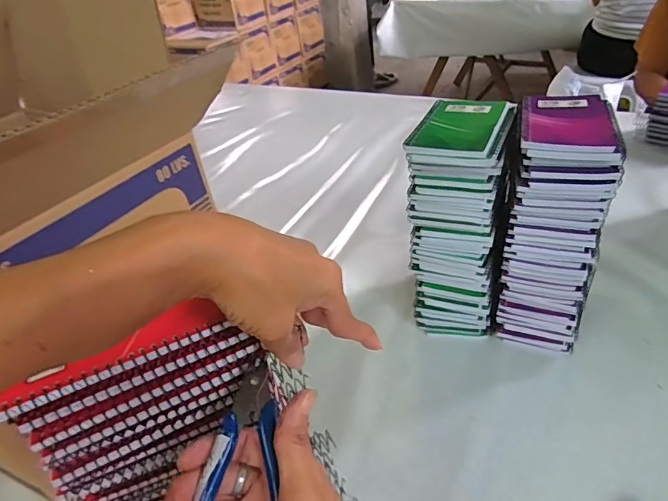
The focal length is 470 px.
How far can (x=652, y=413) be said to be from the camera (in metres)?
0.481

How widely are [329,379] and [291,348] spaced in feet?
1.076

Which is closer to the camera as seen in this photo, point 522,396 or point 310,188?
point 522,396

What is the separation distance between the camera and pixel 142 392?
286 mm

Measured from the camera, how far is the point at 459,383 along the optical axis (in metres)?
0.555

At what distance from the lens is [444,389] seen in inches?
21.68

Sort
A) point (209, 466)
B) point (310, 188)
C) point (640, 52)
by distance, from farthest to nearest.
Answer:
1. point (640, 52)
2. point (310, 188)
3. point (209, 466)

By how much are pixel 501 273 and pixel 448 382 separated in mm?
147

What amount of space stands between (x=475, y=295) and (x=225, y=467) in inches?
14.68

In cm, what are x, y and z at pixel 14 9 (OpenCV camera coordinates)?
(-36.8, -28.1, 58.0)

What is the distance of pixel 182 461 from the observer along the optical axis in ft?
0.889

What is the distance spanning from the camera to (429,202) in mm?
503

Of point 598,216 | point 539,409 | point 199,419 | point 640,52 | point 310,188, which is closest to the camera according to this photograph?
point 199,419

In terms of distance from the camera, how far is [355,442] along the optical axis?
0.515 metres

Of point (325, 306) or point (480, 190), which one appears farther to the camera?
point (480, 190)

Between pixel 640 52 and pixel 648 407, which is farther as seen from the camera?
pixel 640 52

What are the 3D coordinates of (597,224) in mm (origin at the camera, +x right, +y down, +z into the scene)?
(270, -26, 455)

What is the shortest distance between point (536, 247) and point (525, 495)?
250mm

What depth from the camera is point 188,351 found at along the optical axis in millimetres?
290

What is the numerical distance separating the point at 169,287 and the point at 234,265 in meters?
0.030

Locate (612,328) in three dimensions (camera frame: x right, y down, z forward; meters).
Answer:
(0.362, 0.102, 0.577)

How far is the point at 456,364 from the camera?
0.578 m

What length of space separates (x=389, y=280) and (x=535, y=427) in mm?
301
